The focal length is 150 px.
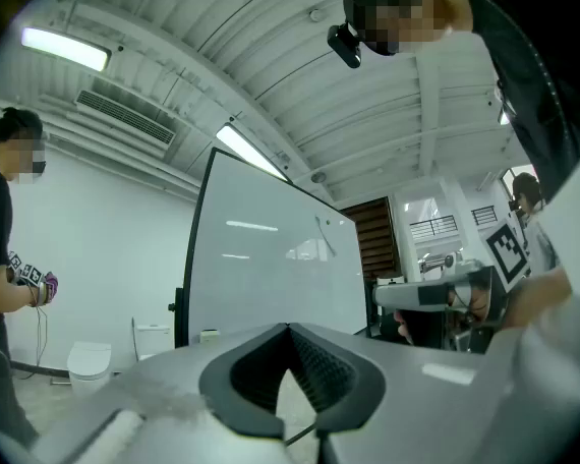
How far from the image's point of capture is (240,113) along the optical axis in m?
1.245

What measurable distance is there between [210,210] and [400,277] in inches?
112.16

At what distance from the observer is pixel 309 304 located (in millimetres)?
643

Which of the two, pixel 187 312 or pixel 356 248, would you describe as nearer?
pixel 187 312

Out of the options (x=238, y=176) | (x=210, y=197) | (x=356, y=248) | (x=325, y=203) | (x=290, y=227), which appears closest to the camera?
(x=210, y=197)

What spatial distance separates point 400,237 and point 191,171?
3.348 m

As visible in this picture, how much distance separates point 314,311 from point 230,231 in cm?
51.2

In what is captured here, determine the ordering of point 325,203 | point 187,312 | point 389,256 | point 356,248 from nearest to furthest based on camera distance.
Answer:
1. point 187,312
2. point 325,203
3. point 356,248
4. point 389,256

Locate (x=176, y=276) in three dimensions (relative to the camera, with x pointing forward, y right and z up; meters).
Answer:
(1.569, -1.402, -0.535)

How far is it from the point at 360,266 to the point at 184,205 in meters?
2.183

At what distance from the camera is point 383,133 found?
145.0cm

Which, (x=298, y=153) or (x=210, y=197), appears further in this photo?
(x=298, y=153)

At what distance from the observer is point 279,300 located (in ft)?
1.804

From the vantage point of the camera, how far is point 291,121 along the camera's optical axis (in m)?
1.372

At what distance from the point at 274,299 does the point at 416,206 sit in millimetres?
3355

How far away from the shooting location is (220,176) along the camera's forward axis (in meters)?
0.531

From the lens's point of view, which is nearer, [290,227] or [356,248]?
[290,227]

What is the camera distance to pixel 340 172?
2.030 m

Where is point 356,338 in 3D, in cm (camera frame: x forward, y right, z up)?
(7.3, 3.9, -6.0)

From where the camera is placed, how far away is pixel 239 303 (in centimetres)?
44.8

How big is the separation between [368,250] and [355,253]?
2.103 meters

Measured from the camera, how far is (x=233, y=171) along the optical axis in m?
0.579

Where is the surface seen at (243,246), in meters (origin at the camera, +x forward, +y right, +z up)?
(0.519, -0.162, -0.051)
